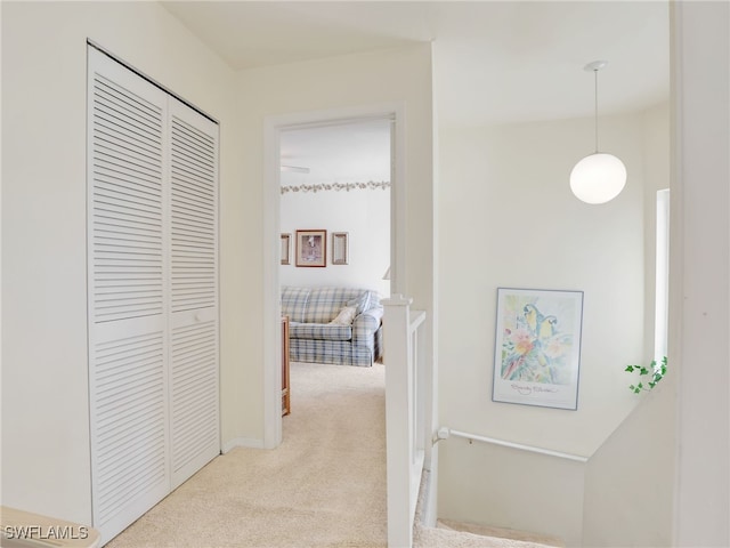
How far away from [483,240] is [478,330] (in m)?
0.83

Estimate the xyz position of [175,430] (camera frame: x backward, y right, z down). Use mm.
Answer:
(-1981, -977, 807)

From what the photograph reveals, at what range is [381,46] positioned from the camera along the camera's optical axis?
220 centimetres

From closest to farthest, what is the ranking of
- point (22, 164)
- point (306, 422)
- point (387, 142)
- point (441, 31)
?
point (22, 164) < point (441, 31) < point (306, 422) < point (387, 142)

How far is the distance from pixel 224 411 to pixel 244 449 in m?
0.27

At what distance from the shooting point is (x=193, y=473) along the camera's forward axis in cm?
212

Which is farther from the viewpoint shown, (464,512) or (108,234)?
(464,512)

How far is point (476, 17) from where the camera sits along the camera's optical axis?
1.96m

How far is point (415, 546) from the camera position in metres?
1.66

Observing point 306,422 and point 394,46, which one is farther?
point 306,422

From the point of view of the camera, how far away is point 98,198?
1.58m

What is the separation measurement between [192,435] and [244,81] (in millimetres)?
2153

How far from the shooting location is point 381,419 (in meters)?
2.98

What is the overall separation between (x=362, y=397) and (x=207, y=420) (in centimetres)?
156

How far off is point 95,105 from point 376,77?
4.68 feet

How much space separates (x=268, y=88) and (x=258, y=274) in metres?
1.17

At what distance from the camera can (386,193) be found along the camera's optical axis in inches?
217

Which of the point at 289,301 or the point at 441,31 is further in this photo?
the point at 289,301

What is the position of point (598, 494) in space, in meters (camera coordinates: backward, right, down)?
(-1.83, 1.11, 1.05)

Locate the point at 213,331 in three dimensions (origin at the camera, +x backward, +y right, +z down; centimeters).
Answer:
(-230, -90, 34)

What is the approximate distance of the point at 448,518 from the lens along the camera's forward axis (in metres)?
3.42

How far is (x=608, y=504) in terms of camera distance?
1.69 m

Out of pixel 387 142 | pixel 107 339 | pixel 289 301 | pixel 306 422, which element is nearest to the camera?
pixel 107 339
